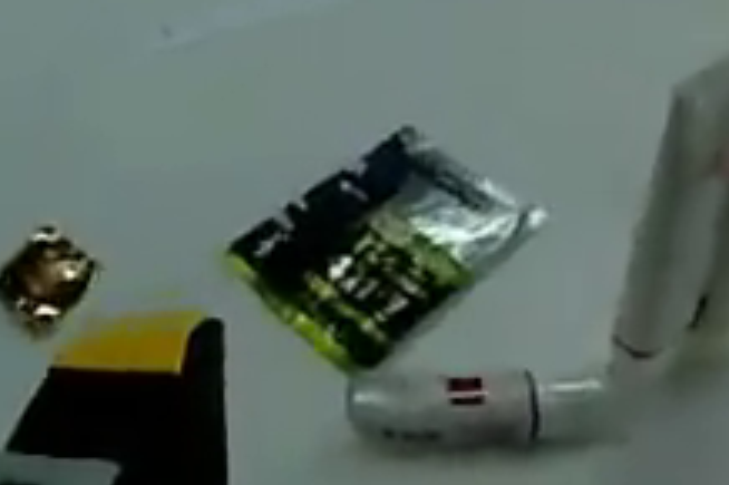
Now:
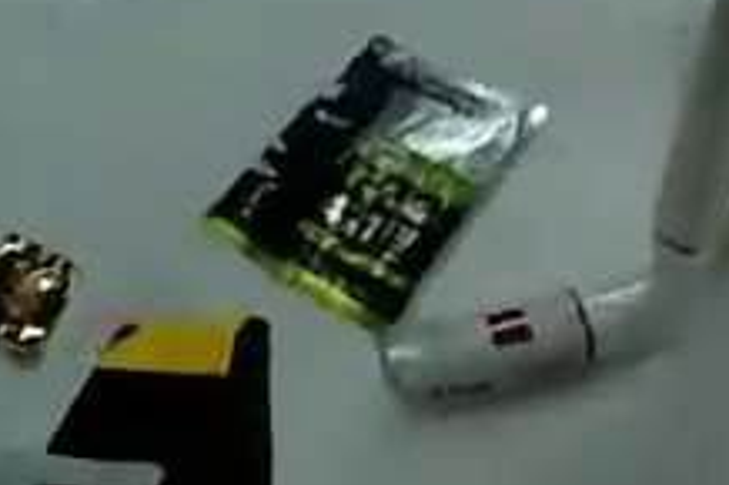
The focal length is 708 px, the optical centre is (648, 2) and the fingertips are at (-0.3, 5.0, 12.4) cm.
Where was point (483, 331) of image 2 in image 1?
[443, 392]
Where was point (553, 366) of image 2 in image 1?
[498, 431]
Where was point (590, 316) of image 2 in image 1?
[540, 395]
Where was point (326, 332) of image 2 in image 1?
[308, 368]
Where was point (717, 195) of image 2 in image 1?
[669, 311]
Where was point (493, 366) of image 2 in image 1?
[443, 419]
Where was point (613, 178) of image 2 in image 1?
[587, 283]
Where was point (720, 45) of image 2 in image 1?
[668, 176]
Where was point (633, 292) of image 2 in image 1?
[587, 386]
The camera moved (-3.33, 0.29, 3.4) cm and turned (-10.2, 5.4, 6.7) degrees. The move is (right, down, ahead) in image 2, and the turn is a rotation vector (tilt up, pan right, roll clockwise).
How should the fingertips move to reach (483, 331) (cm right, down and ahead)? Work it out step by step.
Same point in image 1: (443, 392)
Lens distortion: too large to triangulate
Depth: about 24.7 cm
Right of the camera: about -6.4 cm
Down from the camera: about 12.7 cm
Offset = (right, down, depth) - fingertips = (-6.4, 12.7, 24.7) - (-0.3, 5.0, 12.4) = (-6.1, 7.7, 12.3) cm
Between the fingers? no
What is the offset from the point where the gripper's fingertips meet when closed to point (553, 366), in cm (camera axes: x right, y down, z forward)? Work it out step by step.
Same point in image 1: (498, 431)
Lens distortion: noticeable, but triangulation still works here
Without the rotation = (498, 431) rotated by (10.2, -5.4, -6.7) degrees = (484, 298)
Disparity in x = 484 - 553 = -69 px
Pixels from centre = 484 - 648 = -164 px
Depth = (focal length * move right - pixels from centre * move ahead) / disparity = (708 * (-3.33) - (-164) * 3.4) / (-69) = (-2357.64 - (-557.6)) / (-69) = -1800.04 / (-69) = 26.1 cm
Right of the camera: about -3.9 cm
Down from the camera: about 14.9 cm
Offset = (right, down, depth) - fingertips = (-3.9, 14.9, 26.1) - (-0.3, 5.0, 12.4) = (-3.6, 9.9, 13.7) cm
Between the fingers? no
